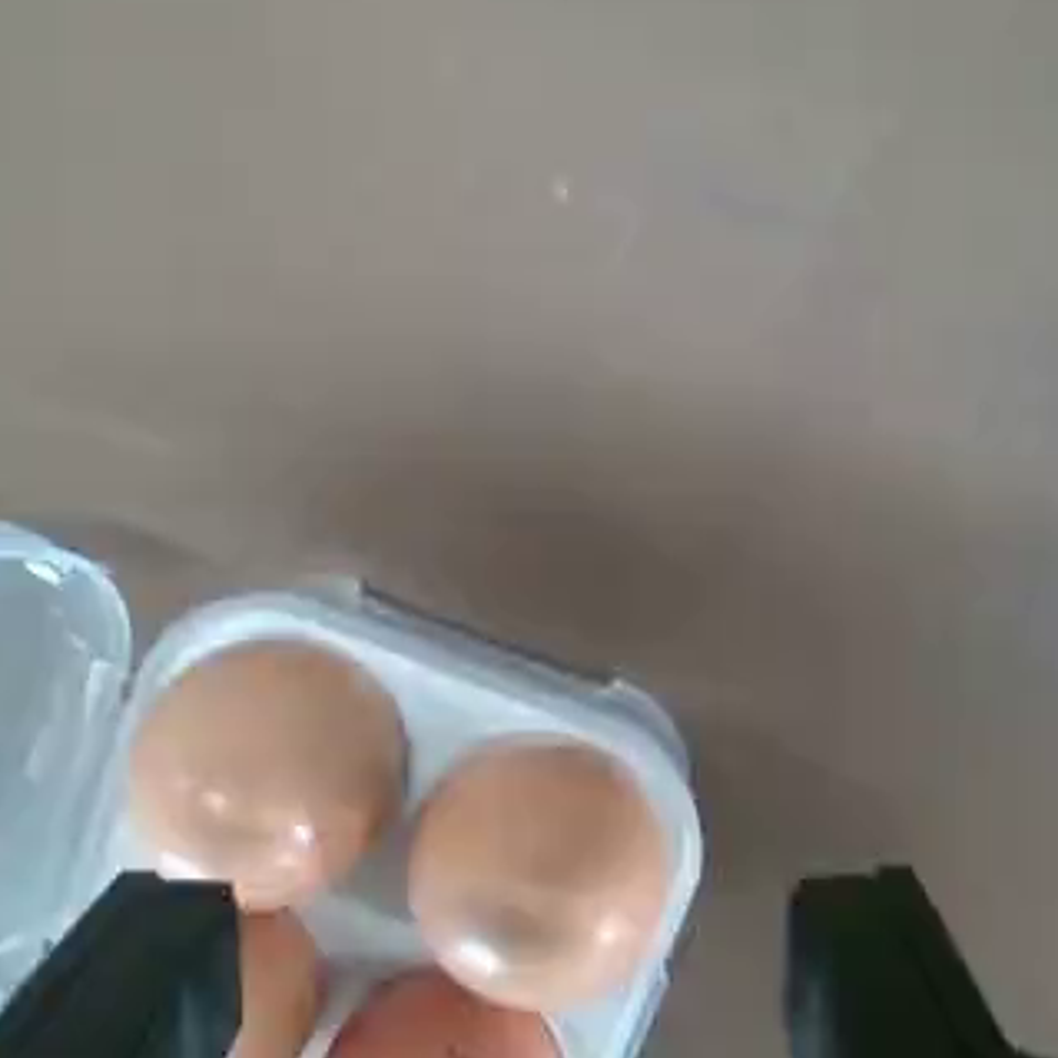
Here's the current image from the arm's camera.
the orange-brown egg seen at (538, 860) breadth	4 centimetres
the orange-brown egg seen at (538, 860) depth (from camera)	20 centimetres
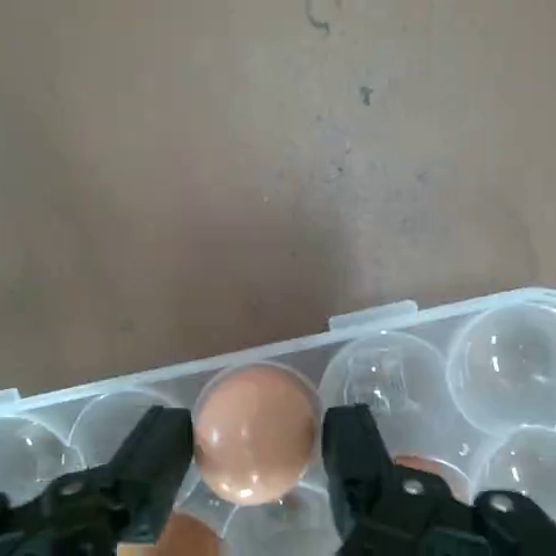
the egg seen at (256, 417) breadth	4 centimetres
the egg seen at (256, 417) depth (from camera)	13 centimetres
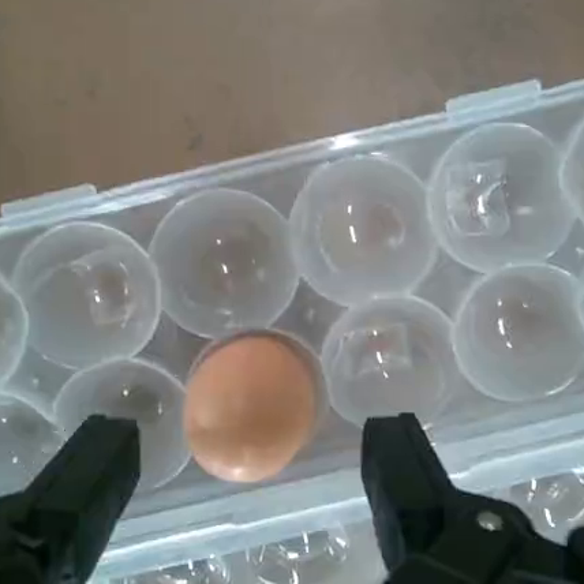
the egg depth (from camera)	17 centimetres
